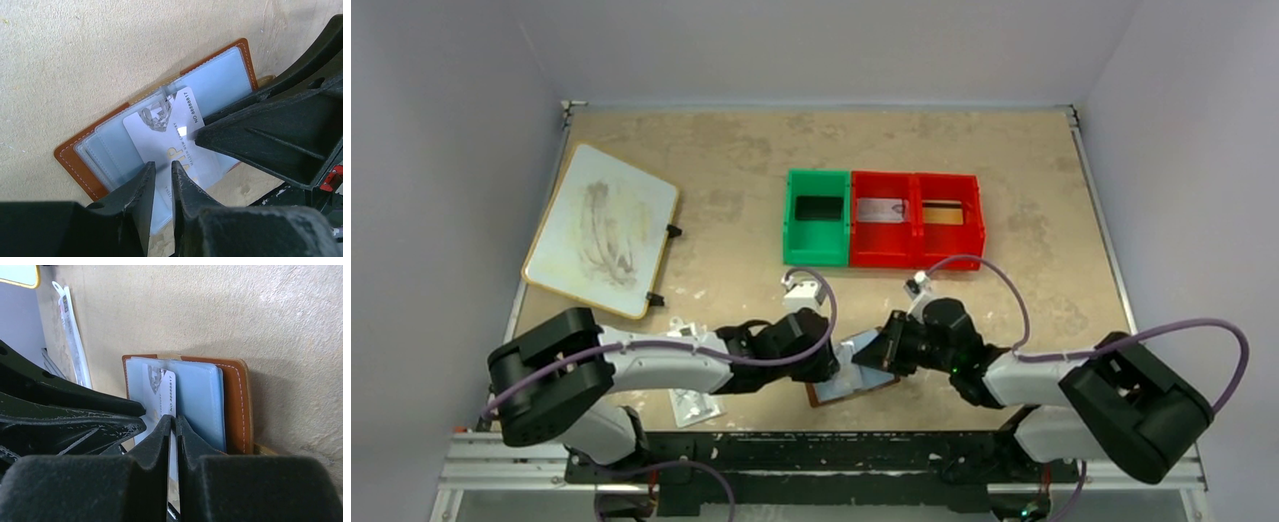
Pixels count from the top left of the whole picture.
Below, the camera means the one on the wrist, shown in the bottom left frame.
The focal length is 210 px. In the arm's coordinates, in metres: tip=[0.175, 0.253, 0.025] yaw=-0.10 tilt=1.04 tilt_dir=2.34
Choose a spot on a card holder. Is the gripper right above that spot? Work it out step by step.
Card holder: at (201, 399)
Where the gripper would land: (190, 413)
Gap right in the image ≈ 0.032 m
Gap up in the image ≈ 0.024 m
Image right, in the arm's axes = (cos(yaw), sin(yaw)) = (cos(-0.10), sin(-0.10)) = (0.995, -0.100)
Image up, in the arm's axes = (-sin(yaw), cos(yaw)) = (0.100, 0.995)
Move = gap right · image right + gap up · image up = 0.032 · (0.995, -0.100) + 0.024 · (0.100, 0.995) = (0.034, 0.021) m
New position = tip + move = (0.175, 0.253) + (0.034, 0.021) = (0.209, 0.274) m
Length of the move = √(0.034² + 0.021²) = 0.040 m
Lined up (within 0.02 m)? 0.040 ≥ 0.02, so no
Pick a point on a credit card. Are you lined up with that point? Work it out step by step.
Credit card: at (160, 393)
Where the gripper would land: (190, 413)
Gap right in the image ≈ -0.014 m
Gap up in the image ≈ 0.016 m
Image right, in the arm's axes = (cos(yaw), sin(yaw)) = (cos(-0.10), sin(-0.10)) = (0.995, -0.100)
Image up, in the arm's axes = (-sin(yaw), cos(yaw)) = (0.100, 0.995)
Move = gap right · image right + gap up · image up = -0.014 · (0.995, -0.100) + 0.016 · (0.100, 0.995) = (-0.012, 0.017) m
New position = tip + move = (0.175, 0.253) + (-0.012, 0.017) = (0.163, 0.270) m
Length of the move = √((-0.012)² + 0.017²) = 0.021 m
Lined up (within 0.02 m)? 0.021 ≥ 0.02, so no
